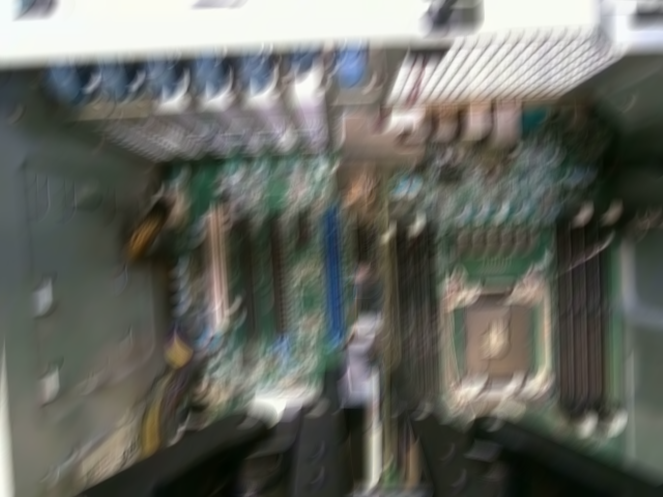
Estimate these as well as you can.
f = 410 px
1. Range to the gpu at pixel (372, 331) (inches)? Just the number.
5.6
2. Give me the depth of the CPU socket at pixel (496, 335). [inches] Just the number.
11.6
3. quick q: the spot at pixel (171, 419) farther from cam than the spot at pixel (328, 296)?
no
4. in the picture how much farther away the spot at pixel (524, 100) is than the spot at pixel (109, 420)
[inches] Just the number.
1.5
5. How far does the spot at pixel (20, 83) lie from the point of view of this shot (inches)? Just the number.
6.6
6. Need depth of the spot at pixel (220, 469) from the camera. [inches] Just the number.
3.5
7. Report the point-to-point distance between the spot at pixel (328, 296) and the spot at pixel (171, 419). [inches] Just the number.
4.9
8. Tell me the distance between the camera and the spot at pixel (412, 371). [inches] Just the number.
11.5
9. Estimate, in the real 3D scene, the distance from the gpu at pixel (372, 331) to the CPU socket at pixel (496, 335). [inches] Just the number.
7.4
